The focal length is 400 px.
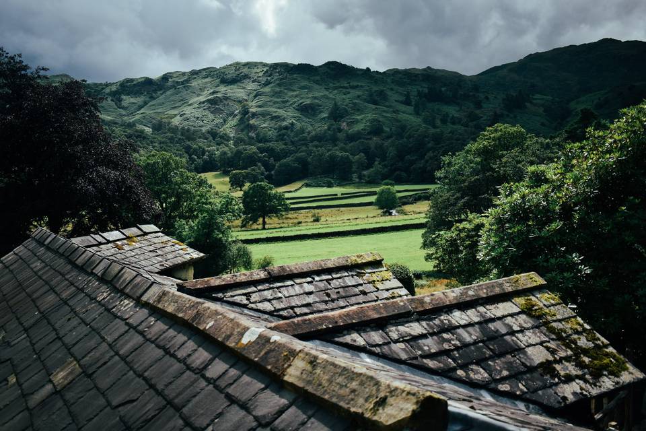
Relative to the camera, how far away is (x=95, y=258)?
21.1ft

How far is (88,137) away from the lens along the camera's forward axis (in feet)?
80.0

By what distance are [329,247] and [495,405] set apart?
38.2 meters

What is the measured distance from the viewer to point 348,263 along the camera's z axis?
7.68 metres

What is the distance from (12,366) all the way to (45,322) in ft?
2.63

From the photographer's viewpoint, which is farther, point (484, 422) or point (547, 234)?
point (547, 234)

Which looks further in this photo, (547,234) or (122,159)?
(122,159)

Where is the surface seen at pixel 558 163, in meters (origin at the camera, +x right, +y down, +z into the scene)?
(7.77, -1.72, 13.21)

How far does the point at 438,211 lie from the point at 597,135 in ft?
75.3

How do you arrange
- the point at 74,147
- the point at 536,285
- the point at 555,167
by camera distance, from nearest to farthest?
the point at 536,285, the point at 555,167, the point at 74,147

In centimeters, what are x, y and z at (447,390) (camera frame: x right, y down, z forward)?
(103, 146, 334)

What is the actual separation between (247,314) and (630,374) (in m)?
4.79

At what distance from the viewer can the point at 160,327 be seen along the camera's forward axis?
3881 millimetres

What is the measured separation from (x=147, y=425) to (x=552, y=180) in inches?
508

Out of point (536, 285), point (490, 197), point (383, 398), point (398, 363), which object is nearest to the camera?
point (383, 398)

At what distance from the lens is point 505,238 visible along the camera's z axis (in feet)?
37.1

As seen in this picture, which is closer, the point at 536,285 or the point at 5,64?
the point at 536,285

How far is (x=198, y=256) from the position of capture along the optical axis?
36.9ft

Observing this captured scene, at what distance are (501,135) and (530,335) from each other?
42.1m

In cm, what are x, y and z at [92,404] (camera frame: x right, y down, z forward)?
(-188, 154, 327)

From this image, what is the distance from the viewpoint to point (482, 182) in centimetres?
3284

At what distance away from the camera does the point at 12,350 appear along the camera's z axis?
16.2ft

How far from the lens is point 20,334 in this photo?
5.29 m
